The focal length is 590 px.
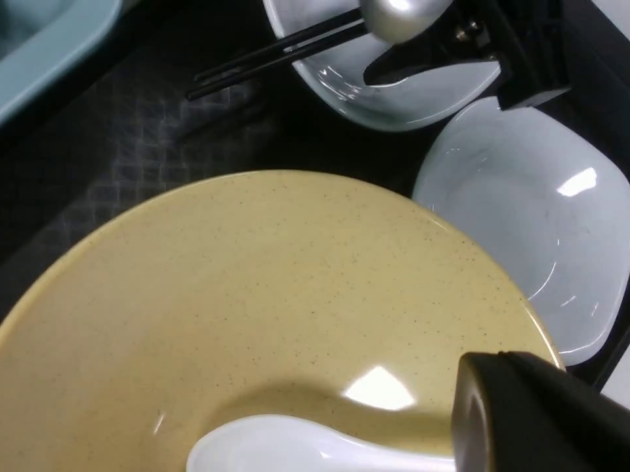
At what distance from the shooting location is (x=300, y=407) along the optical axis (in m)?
0.266

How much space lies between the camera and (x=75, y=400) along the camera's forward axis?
200 mm

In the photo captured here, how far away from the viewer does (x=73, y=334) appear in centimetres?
19.3

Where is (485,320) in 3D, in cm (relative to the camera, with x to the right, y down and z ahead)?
(6.7, 3.3, 23.7)

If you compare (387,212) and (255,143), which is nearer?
(387,212)

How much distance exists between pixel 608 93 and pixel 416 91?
0.117 meters

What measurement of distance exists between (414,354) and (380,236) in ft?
0.192

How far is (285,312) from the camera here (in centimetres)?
25.0

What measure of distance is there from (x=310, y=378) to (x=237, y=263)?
0.073 meters

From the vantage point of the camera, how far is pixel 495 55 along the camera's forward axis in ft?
0.755

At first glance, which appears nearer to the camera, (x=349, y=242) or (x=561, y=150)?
(x=349, y=242)

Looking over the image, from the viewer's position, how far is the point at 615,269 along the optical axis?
329 millimetres

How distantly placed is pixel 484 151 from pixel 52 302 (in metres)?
0.225

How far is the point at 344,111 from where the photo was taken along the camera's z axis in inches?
11.31

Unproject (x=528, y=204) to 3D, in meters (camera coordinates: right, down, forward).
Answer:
(0.116, -0.017, 0.332)

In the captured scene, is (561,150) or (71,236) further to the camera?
(561,150)

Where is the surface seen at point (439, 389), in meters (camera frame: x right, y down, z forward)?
(0.053, 0.065, 0.255)

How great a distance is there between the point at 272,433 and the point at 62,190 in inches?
5.59

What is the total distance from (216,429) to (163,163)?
0.124 meters

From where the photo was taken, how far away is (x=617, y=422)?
0.316 feet

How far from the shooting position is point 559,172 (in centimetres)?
33.0
